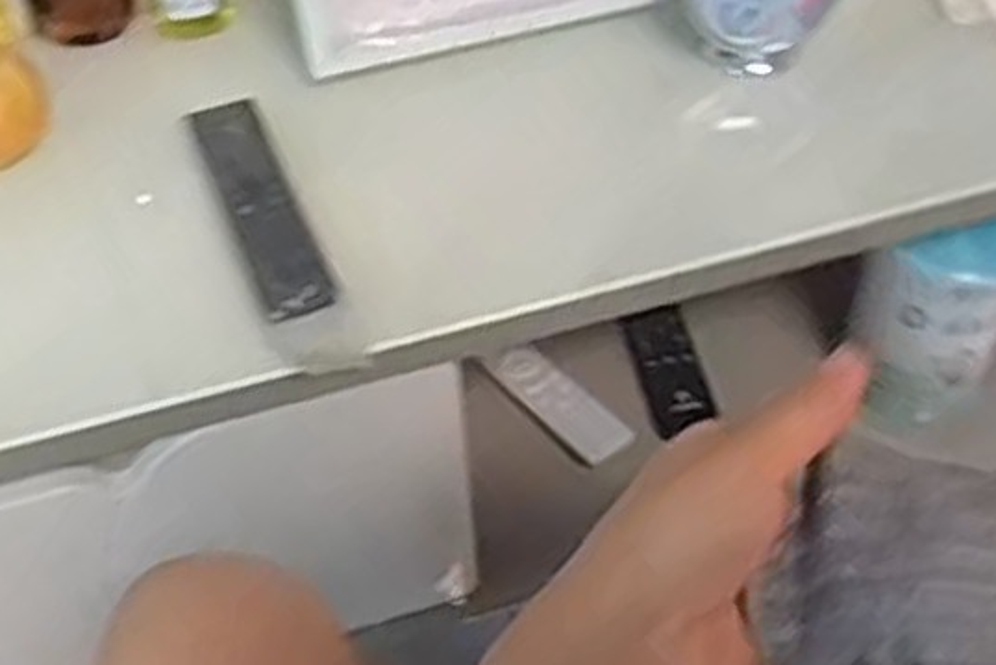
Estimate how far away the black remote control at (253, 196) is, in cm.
67.9
